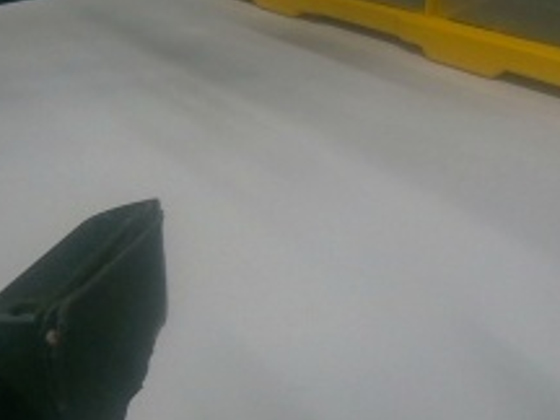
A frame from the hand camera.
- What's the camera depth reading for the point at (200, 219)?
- 25.0 centimeters.
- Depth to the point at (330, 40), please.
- 41.5 centimeters.
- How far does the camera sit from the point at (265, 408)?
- 16.8 centimeters.
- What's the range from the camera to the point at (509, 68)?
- 32.5 centimeters.
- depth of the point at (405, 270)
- 20.9 centimeters.
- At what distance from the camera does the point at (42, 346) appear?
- 6.6 centimeters.
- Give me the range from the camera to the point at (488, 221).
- 22.7 centimeters.
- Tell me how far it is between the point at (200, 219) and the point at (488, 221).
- 12.3 centimeters.
